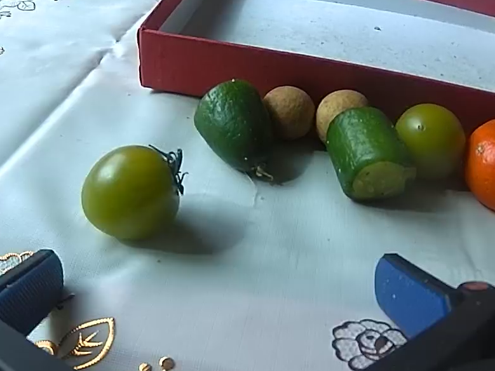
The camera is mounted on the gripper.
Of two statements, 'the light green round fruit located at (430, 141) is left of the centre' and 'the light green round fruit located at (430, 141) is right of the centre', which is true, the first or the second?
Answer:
the second
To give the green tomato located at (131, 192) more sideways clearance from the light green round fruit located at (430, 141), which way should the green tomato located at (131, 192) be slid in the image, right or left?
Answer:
left
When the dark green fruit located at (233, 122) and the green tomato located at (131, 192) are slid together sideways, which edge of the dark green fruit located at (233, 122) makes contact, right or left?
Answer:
left
